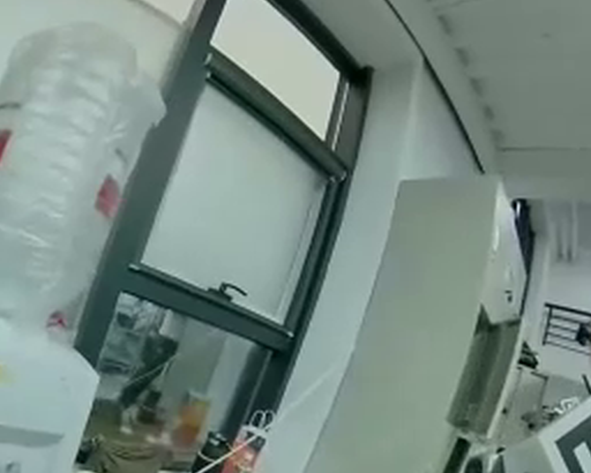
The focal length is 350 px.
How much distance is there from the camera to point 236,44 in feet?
5.01

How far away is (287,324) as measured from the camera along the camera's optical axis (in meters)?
1.62

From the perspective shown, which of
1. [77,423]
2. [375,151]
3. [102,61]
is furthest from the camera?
[375,151]

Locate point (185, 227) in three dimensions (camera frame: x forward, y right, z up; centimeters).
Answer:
(125.3, -38.1, 4.5)

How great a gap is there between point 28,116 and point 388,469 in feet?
4.63

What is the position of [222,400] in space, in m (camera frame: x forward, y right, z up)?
(1.525, -0.305, -0.764)

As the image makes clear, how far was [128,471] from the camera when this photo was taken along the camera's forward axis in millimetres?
794

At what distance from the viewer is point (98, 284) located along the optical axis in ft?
3.02

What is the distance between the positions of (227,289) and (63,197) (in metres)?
0.99

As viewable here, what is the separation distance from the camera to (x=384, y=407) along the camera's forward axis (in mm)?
1262

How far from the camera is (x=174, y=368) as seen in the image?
1.30 meters

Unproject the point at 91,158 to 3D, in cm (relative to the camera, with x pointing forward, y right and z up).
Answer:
(45.7, -27.3, 12.9)

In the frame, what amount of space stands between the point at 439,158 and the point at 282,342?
1385 mm

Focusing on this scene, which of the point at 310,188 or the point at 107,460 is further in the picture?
the point at 310,188

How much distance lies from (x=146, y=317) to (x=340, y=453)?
91.8 centimetres

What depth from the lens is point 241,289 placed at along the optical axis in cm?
142.6

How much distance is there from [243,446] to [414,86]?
1.91 meters

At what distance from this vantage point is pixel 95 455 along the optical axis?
77.1cm

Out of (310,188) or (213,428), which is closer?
(213,428)

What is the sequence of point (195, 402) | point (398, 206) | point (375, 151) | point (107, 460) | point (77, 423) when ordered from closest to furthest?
point (77, 423) < point (107, 460) < point (195, 402) < point (398, 206) < point (375, 151)

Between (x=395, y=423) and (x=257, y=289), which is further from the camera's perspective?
(x=257, y=289)

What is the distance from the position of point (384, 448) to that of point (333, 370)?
0.37 metres

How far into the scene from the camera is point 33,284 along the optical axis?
1.246 ft
